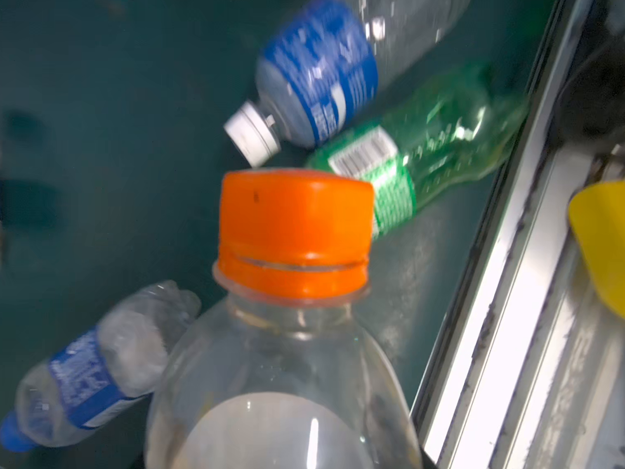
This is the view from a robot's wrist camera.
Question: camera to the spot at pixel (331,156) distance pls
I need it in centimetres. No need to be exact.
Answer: approximately 15 cm

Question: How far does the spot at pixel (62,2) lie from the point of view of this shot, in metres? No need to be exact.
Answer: approximately 0.20 m

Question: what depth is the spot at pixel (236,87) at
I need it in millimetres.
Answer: approximately 198 mm

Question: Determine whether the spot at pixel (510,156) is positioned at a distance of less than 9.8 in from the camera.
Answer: yep

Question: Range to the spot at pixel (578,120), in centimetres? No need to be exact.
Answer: approximately 19 cm

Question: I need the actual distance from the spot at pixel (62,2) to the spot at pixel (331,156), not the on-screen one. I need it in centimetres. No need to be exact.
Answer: approximately 25 cm

